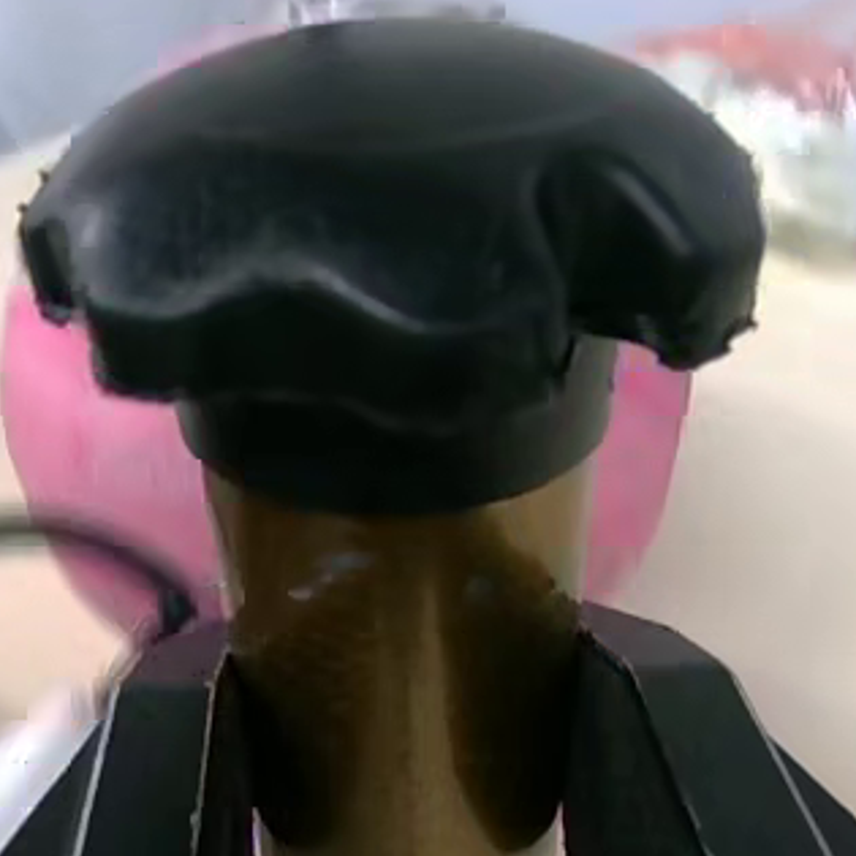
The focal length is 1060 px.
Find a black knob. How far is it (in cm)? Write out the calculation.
Pixel: (400, 224)
Edge pixels: (22, 229), (762, 241)
Apparent size = √((762 − 22)² + (241 − 229)²) = 740 px
Real size ≈ 4.5 cm
Distance from the camera = focal length × real size / apparent size = 1060 × 4.5 / 740 = 6.4 cm
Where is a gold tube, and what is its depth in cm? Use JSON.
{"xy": [406, 645], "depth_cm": 7.4}
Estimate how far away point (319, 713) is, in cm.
7.9
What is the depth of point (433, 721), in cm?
7.8
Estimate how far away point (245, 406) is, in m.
0.07
